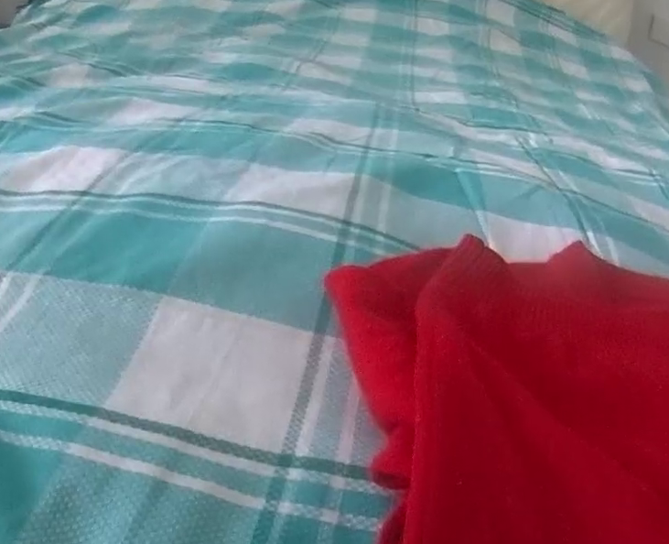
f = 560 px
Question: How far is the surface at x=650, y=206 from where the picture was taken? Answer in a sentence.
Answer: That's 530 mm.

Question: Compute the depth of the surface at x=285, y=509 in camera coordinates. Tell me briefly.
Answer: About 183 mm from the camera.

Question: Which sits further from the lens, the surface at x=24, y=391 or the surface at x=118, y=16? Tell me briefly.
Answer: The surface at x=118, y=16.

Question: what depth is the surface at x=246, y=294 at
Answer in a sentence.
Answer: The depth is 279 mm.

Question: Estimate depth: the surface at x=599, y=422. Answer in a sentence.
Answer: It's 220 mm away.

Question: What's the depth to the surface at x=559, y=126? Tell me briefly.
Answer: About 763 mm from the camera.

